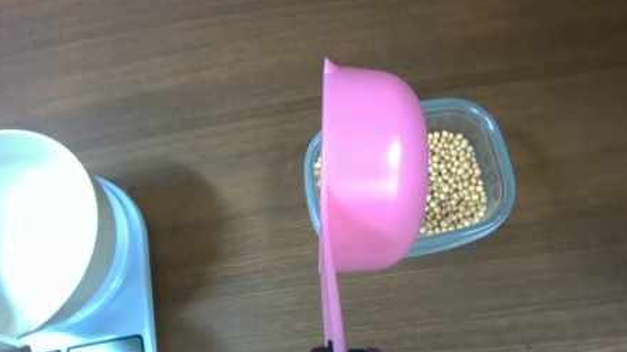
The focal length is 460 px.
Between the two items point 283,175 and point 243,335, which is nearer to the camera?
point 243,335

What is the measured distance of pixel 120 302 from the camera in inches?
15.88

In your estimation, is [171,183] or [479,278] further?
[171,183]

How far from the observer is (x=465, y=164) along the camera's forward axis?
38.9 cm

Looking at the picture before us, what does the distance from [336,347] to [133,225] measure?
382 mm

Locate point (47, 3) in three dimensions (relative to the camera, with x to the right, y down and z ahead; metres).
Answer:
(-0.303, -0.197, 0.555)

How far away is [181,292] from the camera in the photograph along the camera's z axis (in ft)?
1.39

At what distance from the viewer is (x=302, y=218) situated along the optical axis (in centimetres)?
42.9

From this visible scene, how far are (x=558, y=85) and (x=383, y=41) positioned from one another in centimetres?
18.0

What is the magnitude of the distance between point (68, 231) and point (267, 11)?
29.7 cm

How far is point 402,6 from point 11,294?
46.1 centimetres

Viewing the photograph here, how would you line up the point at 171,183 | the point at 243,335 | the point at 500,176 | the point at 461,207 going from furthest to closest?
the point at 171,183, the point at 243,335, the point at 461,207, the point at 500,176

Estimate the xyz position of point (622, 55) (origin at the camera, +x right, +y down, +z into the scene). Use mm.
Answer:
(309, -121, 439)

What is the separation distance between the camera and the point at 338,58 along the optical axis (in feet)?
1.57

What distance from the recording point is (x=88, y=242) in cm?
34.2

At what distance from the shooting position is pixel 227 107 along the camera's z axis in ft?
1.57

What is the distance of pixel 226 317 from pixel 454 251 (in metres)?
0.21

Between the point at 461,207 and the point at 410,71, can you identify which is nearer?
the point at 461,207

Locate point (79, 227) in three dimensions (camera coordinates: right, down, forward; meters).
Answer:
(-0.202, 0.045, 0.409)

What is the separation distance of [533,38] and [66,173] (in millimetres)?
456

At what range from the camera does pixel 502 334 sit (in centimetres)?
37.2

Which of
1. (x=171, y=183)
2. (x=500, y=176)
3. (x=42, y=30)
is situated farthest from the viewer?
(x=42, y=30)

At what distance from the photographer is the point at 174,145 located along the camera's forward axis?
0.47m
